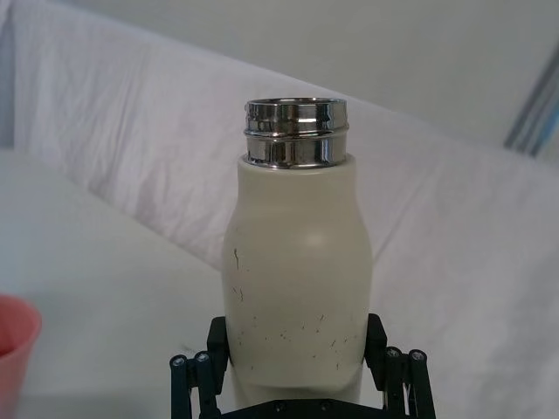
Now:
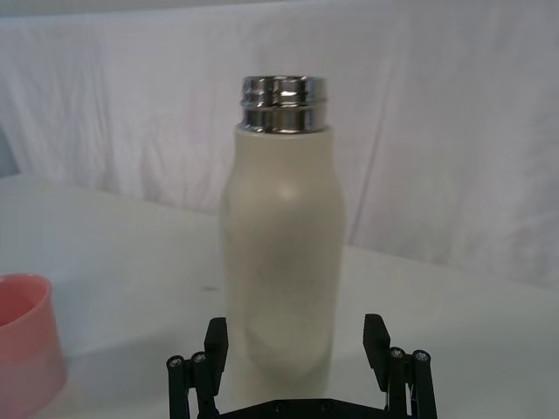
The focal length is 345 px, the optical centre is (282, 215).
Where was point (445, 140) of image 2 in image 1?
[448, 265]
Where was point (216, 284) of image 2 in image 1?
[193, 344]
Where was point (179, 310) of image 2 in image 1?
[150, 366]
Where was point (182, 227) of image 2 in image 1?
[170, 265]
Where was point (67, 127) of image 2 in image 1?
[83, 121]
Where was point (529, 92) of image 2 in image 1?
[533, 250]
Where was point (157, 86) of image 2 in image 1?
[190, 119]
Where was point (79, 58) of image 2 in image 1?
[122, 66]
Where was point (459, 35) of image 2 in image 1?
[486, 180]
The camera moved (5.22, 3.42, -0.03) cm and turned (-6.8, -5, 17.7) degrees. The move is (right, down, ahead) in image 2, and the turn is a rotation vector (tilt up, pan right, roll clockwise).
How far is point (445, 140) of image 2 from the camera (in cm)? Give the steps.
Match in image 1: (448, 265)
Lens distortion: small
Without the rotation = (448, 265) rotated by (6.8, 5, -17.7) degrees = (488, 166)
Disparity in x = 488 - 445 = 43 px
Pixels from centre = 488 - 282 = 206 px
Depth = (focal length · move right - pixels from centre · move ahead) / disparity = (345 · 5.22 - 206 · (-0.03)) / 43 = (1800.9 - (-6.18)) / 43 = 1807.08 / 43 = 42.0 cm
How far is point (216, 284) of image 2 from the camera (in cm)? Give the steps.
Match in image 1: (193, 344)
Lens distortion: small
Without the rotation = (193, 344) rotated by (6.8, 5, -17.7) degrees = (262, 313)
Disparity in x = 262 - 216 = 46 px
Pixels from centre = 262 - 282 = -20 px
Depth = (focal length · move right - pixels from centre · move ahead) / disparity = (345 · 5.22 - (-20) · (-0.03)) / 46 = (1800.9 - 0.6) / 46 = 1800.3 / 46 = 39.1 cm
